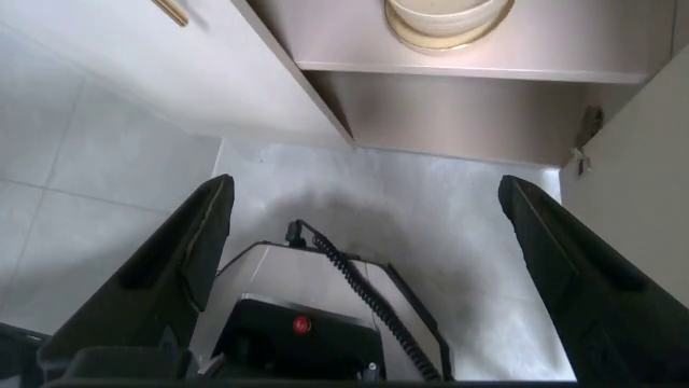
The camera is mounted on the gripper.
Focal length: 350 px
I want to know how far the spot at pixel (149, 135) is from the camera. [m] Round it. 0.78 m.
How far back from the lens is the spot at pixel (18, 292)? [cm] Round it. 61 cm.
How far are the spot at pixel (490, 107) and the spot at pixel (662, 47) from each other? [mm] 329 mm.
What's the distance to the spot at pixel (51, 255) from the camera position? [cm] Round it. 65 cm.
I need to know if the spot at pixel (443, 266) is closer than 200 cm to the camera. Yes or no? Yes.
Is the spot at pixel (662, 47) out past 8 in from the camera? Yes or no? Yes.
